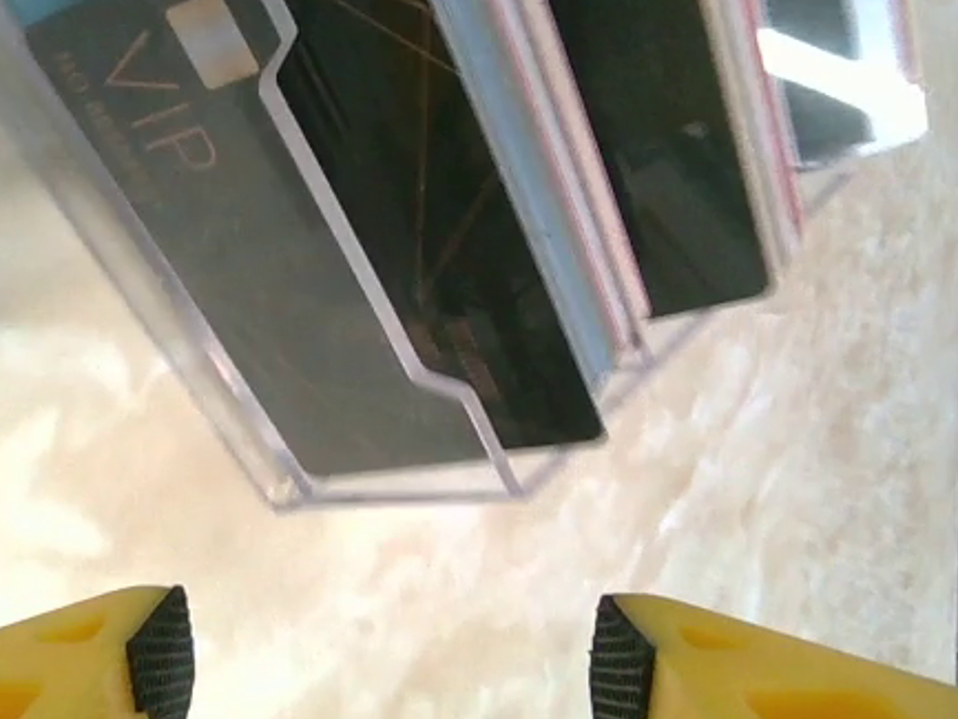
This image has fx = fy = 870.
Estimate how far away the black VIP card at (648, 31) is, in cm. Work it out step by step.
True span ≈ 1.8 cm
Edges: (569, 57), (702, 15)
Span in the image = √((702 − 569)² + (57 − 15)²) = 139 px
Distance = focal length × true span ÷ span in the image = 870 × 1.8 ÷ 139 = 11.3 cm
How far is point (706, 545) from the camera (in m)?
0.28
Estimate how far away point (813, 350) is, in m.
0.32
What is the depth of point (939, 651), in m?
0.48
